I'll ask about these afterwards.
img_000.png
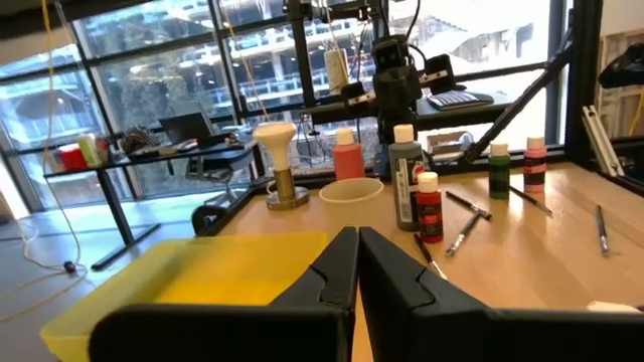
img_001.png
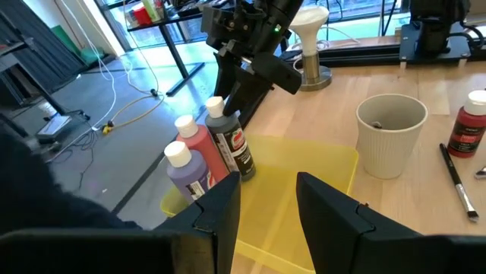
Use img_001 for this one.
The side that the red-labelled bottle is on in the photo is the right.
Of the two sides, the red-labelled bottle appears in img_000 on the right.
